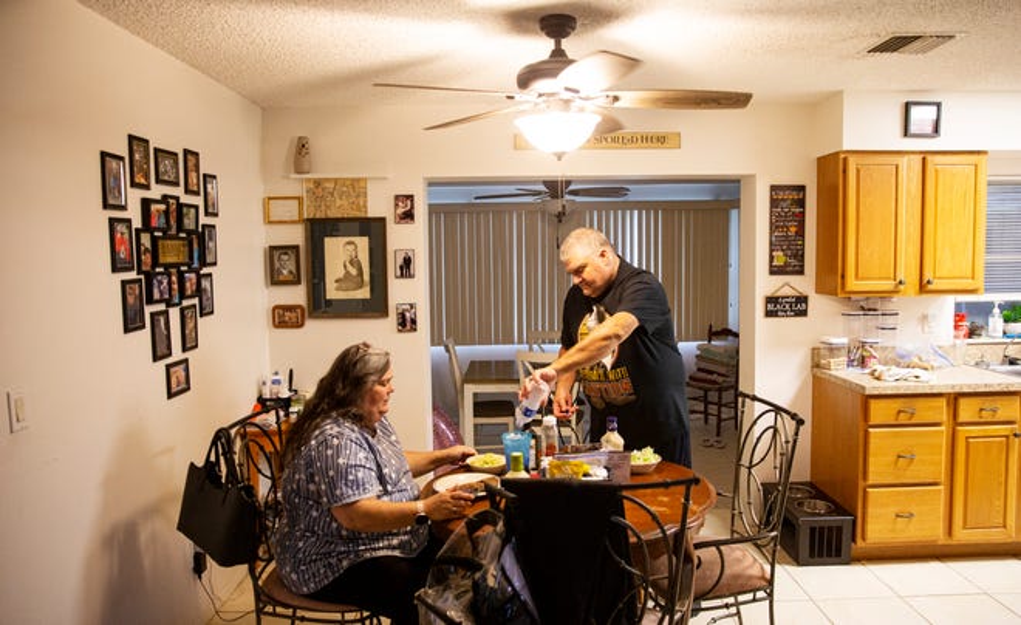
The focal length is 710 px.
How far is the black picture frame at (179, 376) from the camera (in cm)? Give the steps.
Edges: (176, 360), (178, 396)
True span ≈ 14.5 cm
Apparent span = sqrt((178 - 176)^2 + (396 - 360)^2) = 36 px
Depth = focal length * true span / apparent span = 710 * 14.5 / 36 = 286.0 cm
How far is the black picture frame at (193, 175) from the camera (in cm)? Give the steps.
Edges: (191, 149), (192, 195)
True span ≈ 19.5 cm
Apparent span = sqrt((192 - 191)^2 + (195 - 149)^2) = 46 px
Depth = focal length * true span / apparent span = 710 * 19.5 / 46 = 301.0 cm
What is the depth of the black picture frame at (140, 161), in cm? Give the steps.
Edges: (138, 135), (140, 189)
True span ≈ 19.5 cm
Apparent span = sqrt((140 - 138)^2 + (189 - 135)^2) = 54 px
Depth = focal length * true span / apparent span = 710 * 19.5 / 54 = 256.4 cm
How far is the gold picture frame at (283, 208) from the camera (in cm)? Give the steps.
Edges: (263, 210), (303, 210)
True span ≈ 21.9 cm
Apparent span = 303 - 263 = 40 px
Depth = focal length * true span / apparent span = 710 * 21.9 / 40 = 388.7 cm
